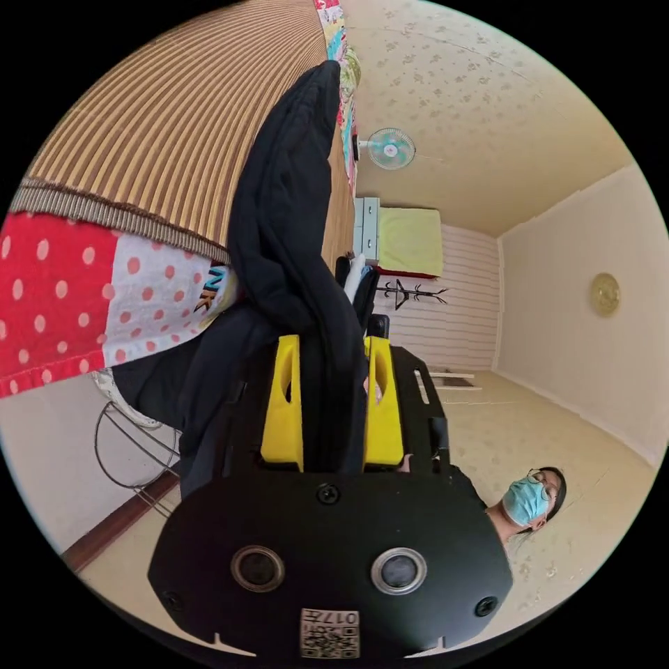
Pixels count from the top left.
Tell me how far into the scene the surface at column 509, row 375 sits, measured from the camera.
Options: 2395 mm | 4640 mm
2395 mm
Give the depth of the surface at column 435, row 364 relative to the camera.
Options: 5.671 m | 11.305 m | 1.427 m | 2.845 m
2.845 m
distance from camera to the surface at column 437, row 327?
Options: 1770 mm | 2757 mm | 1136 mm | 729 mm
2757 mm
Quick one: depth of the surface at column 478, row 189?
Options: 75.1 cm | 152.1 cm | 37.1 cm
152.1 cm
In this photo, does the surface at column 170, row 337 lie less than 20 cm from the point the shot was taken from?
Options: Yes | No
Yes
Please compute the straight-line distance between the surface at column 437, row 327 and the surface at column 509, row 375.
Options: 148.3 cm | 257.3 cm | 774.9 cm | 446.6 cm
148.3 cm
